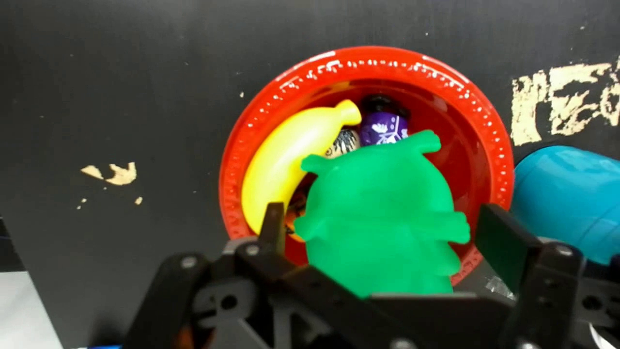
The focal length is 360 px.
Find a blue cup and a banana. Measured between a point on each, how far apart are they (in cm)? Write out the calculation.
Blue cup: at (565, 206), depth ≈ 20.5 cm
Banana: at (304, 134), depth ≈ 19.8 cm
Gap in the image plane ≈ 15.6 cm
Depth gap = 20.5 - 19.8 = 0.7 cm
Straight-line distance = √(gap in the image plane² + depth gap²) = √(15.6² + 0.7²) = 15.6 cm
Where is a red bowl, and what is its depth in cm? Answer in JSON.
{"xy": [356, 71], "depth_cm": 19.3}
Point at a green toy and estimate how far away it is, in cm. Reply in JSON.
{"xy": [379, 224], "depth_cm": 15.6}
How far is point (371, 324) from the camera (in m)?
0.075
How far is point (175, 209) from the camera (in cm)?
27.8
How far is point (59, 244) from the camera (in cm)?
28.8
